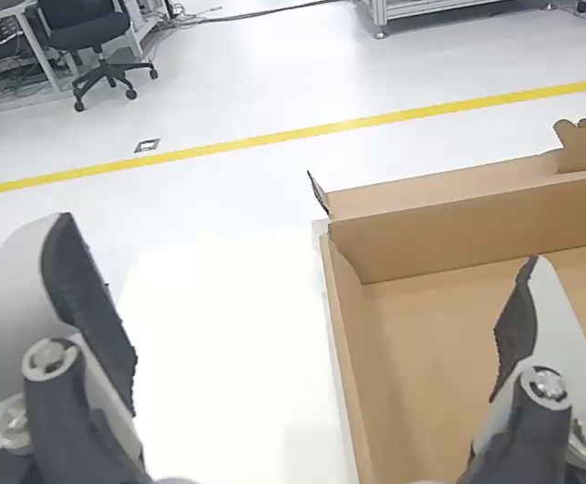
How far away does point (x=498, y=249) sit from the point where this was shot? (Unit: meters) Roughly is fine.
0.4
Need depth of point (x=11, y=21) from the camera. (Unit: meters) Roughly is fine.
3.6
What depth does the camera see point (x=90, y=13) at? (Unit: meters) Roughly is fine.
2.8
